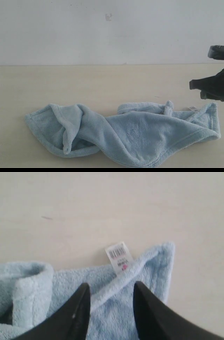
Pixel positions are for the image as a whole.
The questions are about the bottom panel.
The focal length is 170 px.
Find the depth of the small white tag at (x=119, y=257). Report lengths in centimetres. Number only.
23.3
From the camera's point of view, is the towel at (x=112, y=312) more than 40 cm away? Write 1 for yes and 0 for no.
0
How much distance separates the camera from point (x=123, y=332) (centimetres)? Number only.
20.9
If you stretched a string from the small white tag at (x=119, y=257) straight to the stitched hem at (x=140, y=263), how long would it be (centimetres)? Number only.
2.9
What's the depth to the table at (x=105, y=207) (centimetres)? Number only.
25.1
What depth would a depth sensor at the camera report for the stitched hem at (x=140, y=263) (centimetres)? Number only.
22.7
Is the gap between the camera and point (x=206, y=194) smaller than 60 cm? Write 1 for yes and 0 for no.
1
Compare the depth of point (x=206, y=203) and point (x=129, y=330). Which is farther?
point (x=206, y=203)
